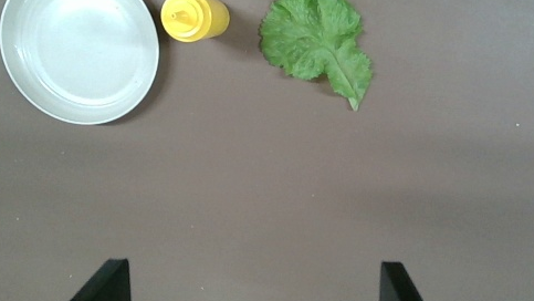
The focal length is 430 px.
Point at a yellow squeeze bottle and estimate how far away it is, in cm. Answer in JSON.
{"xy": [194, 17], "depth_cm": 38.8}
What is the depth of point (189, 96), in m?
0.56
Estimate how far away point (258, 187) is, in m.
0.58
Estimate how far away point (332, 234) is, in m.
0.59
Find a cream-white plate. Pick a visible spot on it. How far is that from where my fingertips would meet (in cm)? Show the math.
Where the fingertips would meet: at (258, 271), depth ≈ 16.4 cm
Cream-white plate: at (79, 42), depth ≈ 54.0 cm
Forward = object depth − fingertip depth = 54.0 − 16.4 = 37.6 cm
Right of the fingertips ≈ -25.3 cm
Down from the fingertips ≈ -15.3 cm
Distance = √(forward² + right² + down²) = √(37.6² + (-25.3)² + (-15.3)²) = 47.8 cm
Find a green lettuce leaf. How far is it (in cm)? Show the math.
Location: (310, 30)
Edges: (269, 11), (369, 65)
Apparent size = √((369 − 269)² + (65 − 11)²) = 114 px
Real size ≈ 14.1 cm
Distance from the camera = focal length × real size / apparent size = 430 × 14.1 / 114 = 53.2 cm
